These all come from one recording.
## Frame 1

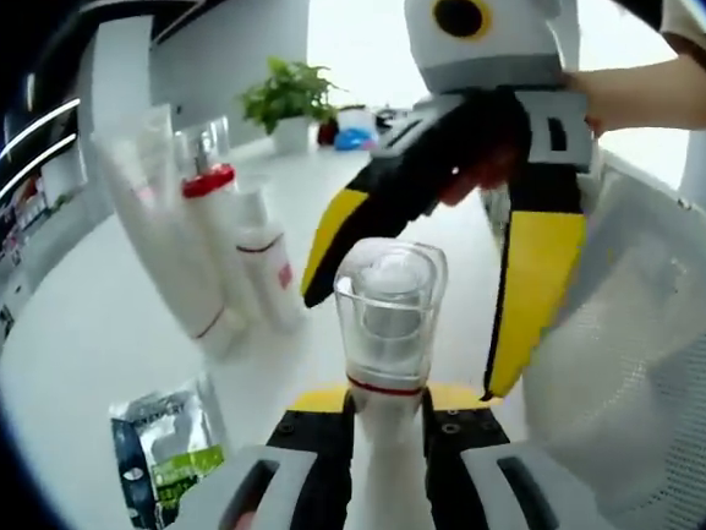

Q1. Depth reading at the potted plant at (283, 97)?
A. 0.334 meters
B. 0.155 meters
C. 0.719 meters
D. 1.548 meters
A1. C

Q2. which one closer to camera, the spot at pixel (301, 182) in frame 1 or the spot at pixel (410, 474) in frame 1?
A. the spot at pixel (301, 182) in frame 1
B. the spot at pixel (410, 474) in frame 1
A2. B

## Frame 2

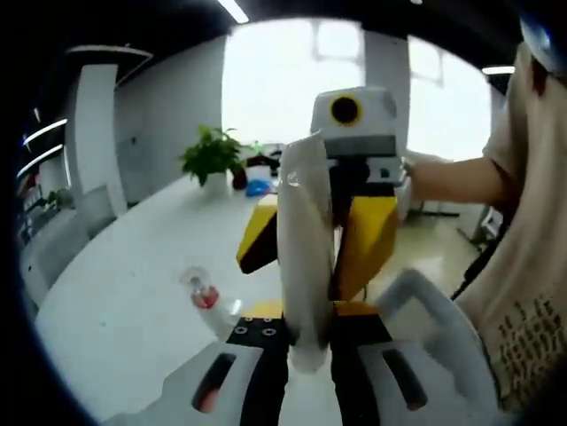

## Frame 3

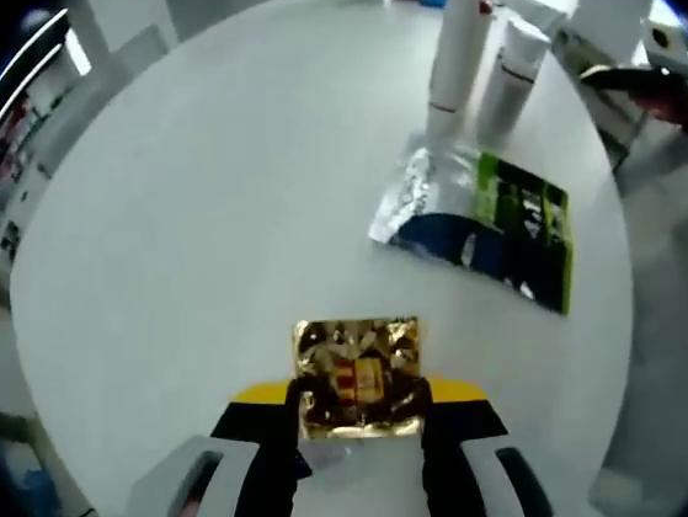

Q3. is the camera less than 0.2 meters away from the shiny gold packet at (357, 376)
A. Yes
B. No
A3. A

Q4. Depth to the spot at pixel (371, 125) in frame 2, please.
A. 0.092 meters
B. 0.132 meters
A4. B

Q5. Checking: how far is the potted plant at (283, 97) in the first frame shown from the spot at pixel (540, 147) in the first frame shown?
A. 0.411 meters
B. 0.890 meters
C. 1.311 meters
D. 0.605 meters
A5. B

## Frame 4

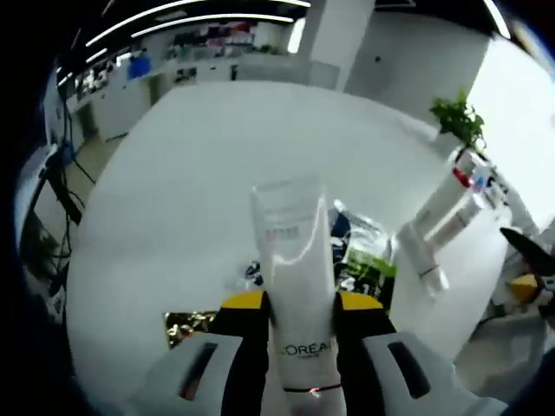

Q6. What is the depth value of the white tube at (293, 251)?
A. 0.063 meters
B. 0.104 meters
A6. B

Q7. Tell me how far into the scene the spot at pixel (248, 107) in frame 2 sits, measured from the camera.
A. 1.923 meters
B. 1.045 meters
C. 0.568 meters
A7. A

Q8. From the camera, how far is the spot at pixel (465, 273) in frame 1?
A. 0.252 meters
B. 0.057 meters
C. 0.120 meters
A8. A

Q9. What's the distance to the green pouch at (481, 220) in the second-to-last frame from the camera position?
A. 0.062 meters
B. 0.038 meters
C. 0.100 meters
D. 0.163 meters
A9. D

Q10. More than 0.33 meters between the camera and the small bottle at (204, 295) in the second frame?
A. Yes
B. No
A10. B

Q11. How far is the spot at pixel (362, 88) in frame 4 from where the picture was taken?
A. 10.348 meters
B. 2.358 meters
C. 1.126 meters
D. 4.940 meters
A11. B

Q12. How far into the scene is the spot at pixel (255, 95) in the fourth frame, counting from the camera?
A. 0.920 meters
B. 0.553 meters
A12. B

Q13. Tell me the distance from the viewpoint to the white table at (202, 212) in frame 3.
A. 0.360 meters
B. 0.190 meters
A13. B

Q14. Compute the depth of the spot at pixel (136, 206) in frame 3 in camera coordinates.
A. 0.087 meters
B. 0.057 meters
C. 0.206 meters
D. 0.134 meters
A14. C

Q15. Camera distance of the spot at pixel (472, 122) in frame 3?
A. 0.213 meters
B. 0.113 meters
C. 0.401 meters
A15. A

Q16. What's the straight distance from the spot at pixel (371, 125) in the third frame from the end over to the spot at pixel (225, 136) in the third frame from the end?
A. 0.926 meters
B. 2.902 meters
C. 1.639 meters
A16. A

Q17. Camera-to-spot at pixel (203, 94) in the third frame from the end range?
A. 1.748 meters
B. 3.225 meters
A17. A

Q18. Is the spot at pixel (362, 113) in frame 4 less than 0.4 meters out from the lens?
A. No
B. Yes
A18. A

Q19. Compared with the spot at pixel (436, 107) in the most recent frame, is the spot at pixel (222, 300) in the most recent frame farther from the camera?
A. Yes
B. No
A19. B

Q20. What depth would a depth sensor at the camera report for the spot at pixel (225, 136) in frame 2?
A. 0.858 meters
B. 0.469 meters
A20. A

